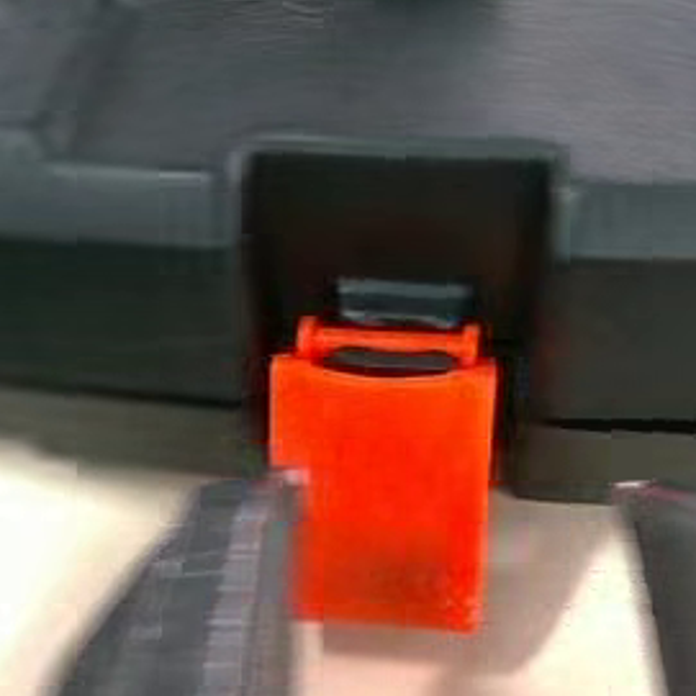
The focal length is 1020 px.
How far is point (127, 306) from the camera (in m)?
0.128
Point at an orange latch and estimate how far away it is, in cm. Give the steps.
Location: (381, 414)
Opposite edges: (372, 621), (386, 328)
Span in the image = sqrt((386 - 372)^2 + (621 - 328)^2) = 293 px
Real span: about 3.7 cm
Depth = focal length * real span / span in the image = 1020 * 3.7 / 293 = 12.9 cm
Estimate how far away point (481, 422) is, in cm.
12.5
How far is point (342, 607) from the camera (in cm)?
12.9
